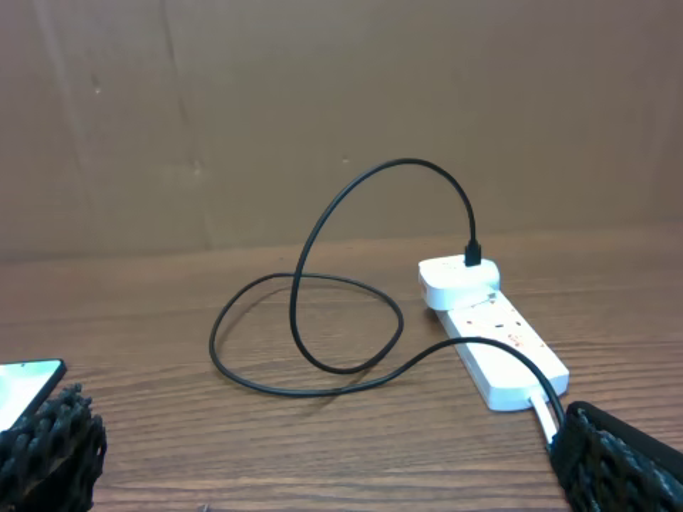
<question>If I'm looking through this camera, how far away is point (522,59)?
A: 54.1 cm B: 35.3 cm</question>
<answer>A</answer>
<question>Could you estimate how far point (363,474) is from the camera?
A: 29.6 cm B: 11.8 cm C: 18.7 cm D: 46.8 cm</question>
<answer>A</answer>
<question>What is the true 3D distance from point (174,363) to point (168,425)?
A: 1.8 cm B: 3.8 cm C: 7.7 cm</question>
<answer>C</answer>
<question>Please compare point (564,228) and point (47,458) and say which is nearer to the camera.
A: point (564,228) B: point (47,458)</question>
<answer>B</answer>
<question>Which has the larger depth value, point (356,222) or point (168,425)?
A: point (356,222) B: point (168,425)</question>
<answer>A</answer>
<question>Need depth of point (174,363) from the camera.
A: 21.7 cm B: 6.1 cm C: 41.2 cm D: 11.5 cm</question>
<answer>C</answer>
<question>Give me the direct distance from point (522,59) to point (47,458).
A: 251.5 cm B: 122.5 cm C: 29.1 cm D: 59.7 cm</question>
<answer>D</answer>
